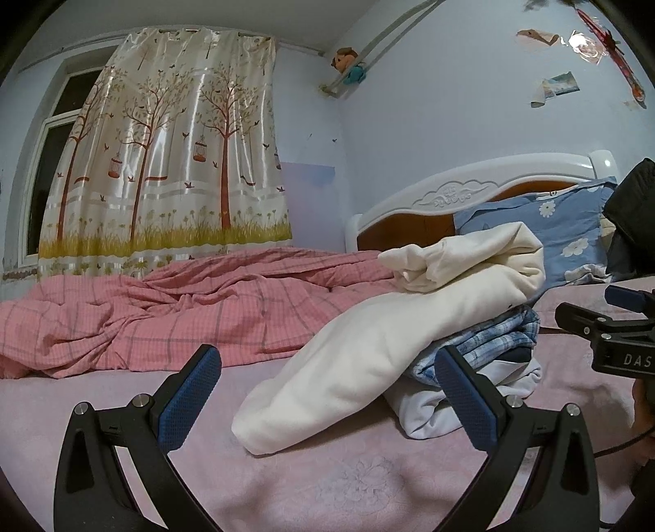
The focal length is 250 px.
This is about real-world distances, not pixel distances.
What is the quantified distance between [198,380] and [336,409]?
150 mm

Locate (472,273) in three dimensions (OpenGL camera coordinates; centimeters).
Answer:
(15.4, 0.0, -23.2)

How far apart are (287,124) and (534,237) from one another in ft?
5.19

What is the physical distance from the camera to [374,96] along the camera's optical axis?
1.31m

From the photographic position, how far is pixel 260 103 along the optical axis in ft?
4.10

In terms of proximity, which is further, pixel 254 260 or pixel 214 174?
pixel 214 174

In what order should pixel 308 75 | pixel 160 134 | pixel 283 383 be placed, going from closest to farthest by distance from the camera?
pixel 283 383
pixel 160 134
pixel 308 75

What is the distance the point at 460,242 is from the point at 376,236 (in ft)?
3.85

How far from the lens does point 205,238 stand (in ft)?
3.46

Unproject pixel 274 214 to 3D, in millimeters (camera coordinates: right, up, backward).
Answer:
(-260, 295, -1235)

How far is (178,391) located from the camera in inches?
2.84

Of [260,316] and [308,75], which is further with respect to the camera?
[308,75]

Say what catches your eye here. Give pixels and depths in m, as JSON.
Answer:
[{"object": "cream garment", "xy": [393, 327], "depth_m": 0.223}, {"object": "blue plaid garment", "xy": [491, 343], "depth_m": 0.210}, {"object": "pink bedsheet", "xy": [328, 482], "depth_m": 0.168}, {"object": "rumpled pink checked quilt", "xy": [184, 311], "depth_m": 0.544}, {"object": "tree-print curtain", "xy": [163, 164], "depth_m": 0.937}]

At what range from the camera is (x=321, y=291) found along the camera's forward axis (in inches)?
29.22

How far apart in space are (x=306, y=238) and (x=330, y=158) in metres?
0.60

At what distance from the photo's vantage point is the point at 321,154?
5.030ft

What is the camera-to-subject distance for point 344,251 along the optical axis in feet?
5.12

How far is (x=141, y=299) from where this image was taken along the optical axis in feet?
1.99
